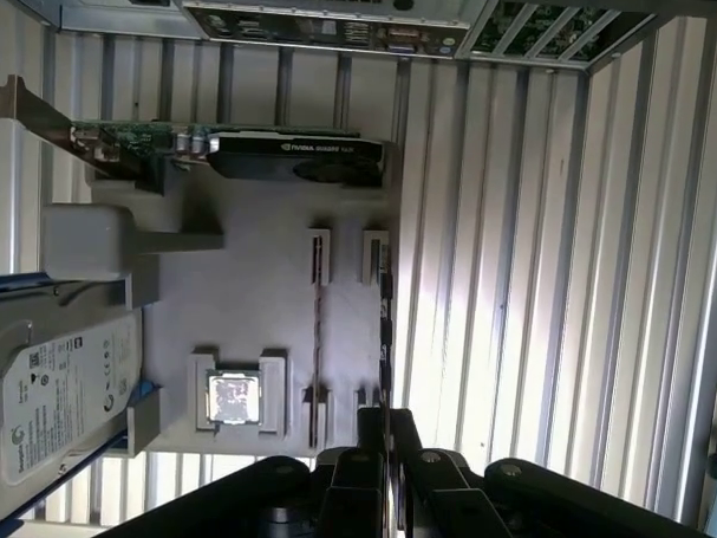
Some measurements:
Prompt: How much extra distance from the camera does the ram @ (318,345) have compared with pixel (499,13)? In cm, please. No need to be exact. Write numbers in words.
Response: Seven centimetres.

Prompt: How far apart are the ram @ (318,345) and pixel (610,272) in real space, point to point? In cm, please. No need to be exact. Write numbers in words.
Response: Twenty centimetres.

Prompt: Give the depth of pixel (610,272) relative to the camera. In cm, please. No need to be exact. Write numbers in words.
Response: Thirty-two centimetres.

Prompt: What's the distance to pixel (132,142) from the camera position? In cm, please. No need to be exact. Write numbers in words.
Response: Twenty-five centimetres.

Prompt: I'm checking: pixel (503,91) further than 48 centimetres from the camera?
Response: No.

Prompt: Camera-to-pixel (152,472) range? In cm, please. No need to be exact. Write numbers in words.
Response: Thirty-three centimetres.

